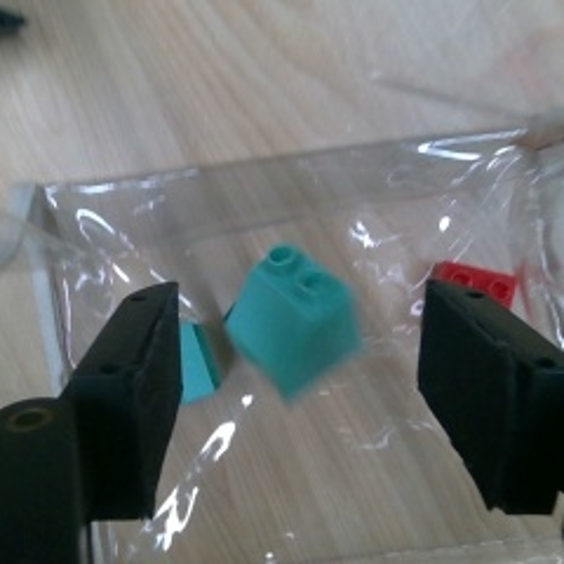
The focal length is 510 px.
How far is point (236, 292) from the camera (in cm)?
23.9
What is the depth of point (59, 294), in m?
0.242
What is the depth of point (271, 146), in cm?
23.5
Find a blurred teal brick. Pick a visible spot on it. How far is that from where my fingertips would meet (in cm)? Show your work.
Where the fingertips would meet: pixel (298, 312), depth ≈ 11.2 cm
Blurred teal brick: pixel (294, 320), depth ≈ 19.5 cm
Forward = object depth − fingertip depth = 19.5 − 11.2 = 8.3 cm
Right of the fingertips ≈ 0.5 cm
Down from the fingertips ≈ 0.8 cm
Total distance = √(forward² + right² + down²) = √(8.3² + 0.5² + 0.8²) = 8.4 cm
